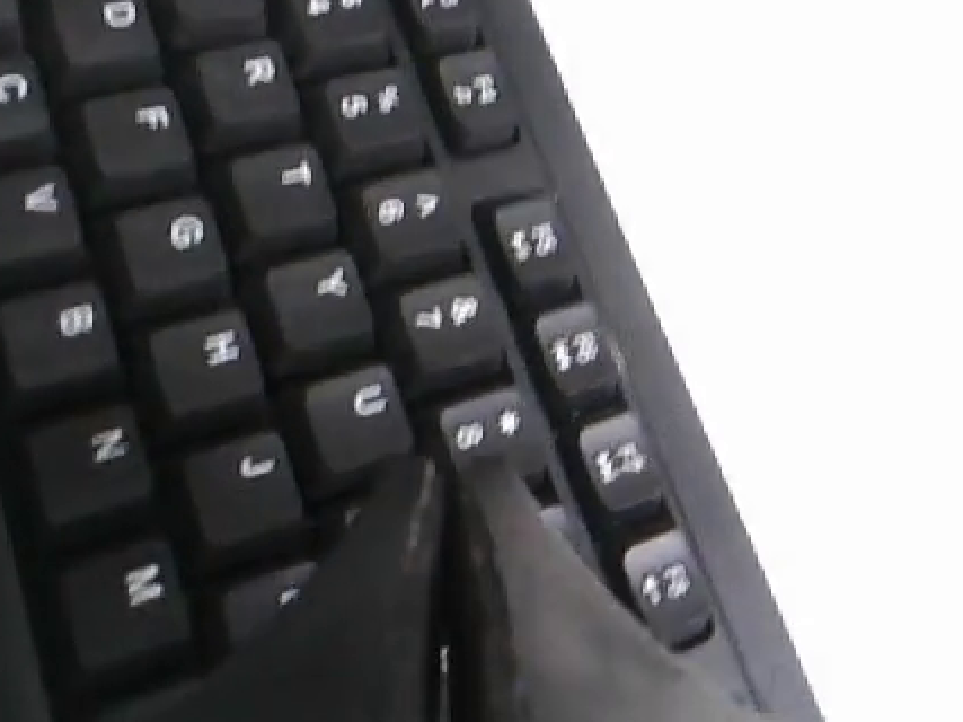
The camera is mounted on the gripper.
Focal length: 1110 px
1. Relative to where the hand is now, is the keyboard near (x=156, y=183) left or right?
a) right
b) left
b) left
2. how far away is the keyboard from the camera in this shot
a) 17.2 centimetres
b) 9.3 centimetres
a) 17.2 centimetres
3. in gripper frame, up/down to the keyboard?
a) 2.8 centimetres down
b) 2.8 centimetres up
b) 2.8 centimetres up
